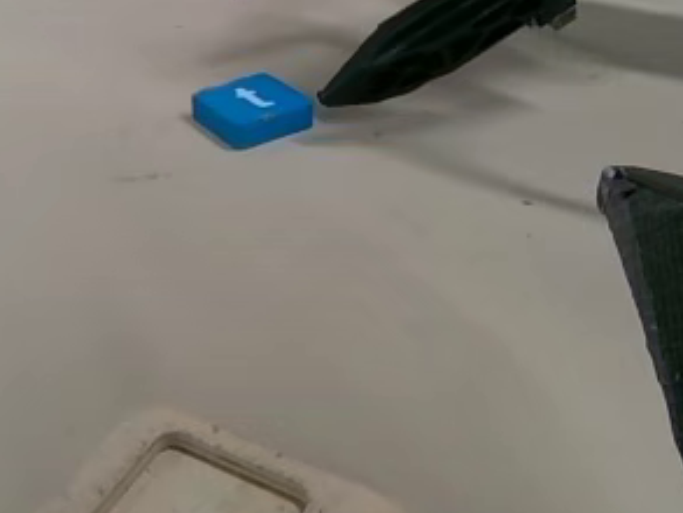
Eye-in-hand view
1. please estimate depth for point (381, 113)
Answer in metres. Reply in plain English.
Point (381, 113) is at a depth of 0.323 m.
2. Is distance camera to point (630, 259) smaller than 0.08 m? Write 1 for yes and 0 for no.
0
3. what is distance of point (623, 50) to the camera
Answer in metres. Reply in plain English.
Point (623, 50) sits 0.370 m from the camera.
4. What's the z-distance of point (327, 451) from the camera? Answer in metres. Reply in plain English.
Point (327, 451) lies at roughly 0.201 m from the camera.
